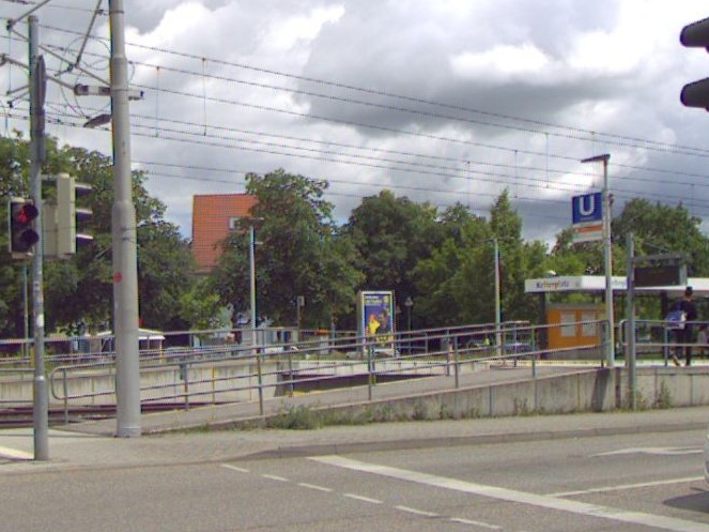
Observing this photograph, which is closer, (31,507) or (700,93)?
(700,93)

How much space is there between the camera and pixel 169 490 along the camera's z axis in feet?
30.2

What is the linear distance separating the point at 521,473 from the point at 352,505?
2910mm

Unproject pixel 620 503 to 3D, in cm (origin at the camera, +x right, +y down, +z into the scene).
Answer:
(226, 200, 962)

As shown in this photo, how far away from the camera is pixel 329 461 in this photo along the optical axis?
1171 centimetres

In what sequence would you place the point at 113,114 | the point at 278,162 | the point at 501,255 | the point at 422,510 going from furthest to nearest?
the point at 501,255, the point at 278,162, the point at 113,114, the point at 422,510

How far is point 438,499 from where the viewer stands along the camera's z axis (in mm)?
9571

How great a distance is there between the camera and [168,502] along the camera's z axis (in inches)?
341

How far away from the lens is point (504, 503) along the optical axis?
944cm

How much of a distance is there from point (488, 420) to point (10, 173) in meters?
48.1

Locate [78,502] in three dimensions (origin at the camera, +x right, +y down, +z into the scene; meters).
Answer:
(-2.30, 1.91, 8.53)

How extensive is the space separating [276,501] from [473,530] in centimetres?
176

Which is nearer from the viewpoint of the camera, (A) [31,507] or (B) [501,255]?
(A) [31,507]

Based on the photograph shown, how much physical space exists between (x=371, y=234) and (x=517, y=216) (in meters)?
31.0

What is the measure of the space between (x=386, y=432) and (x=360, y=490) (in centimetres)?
396

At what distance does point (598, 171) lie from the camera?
22069 mm

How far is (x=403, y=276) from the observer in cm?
8101

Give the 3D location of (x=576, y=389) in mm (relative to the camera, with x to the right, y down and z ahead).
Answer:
(4080, 2258, 20850)

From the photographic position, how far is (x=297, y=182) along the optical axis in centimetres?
4364

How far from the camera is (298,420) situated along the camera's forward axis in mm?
15506

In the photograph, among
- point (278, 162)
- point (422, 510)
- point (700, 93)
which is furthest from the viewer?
point (278, 162)

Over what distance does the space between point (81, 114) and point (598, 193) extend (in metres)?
11.3

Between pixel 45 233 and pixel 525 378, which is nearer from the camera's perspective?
pixel 45 233
